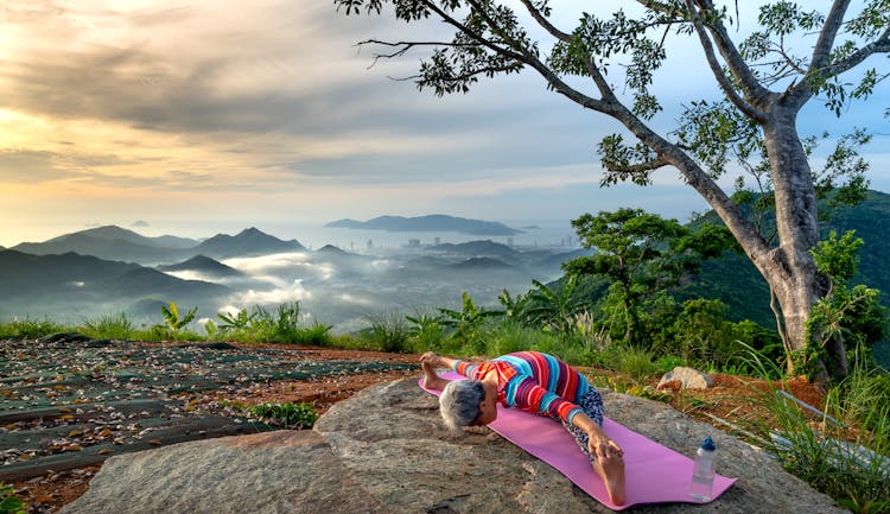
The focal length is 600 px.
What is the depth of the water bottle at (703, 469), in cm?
316.4
